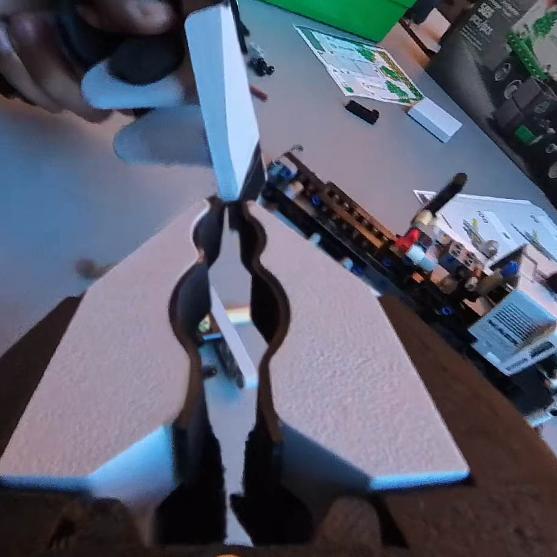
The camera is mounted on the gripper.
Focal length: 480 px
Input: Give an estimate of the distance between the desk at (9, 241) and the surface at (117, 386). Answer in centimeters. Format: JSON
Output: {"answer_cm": 15.6}
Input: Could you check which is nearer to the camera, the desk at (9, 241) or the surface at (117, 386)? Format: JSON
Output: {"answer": "surface at (117, 386)"}
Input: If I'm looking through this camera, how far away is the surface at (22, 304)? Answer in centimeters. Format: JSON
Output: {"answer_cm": 18.6}
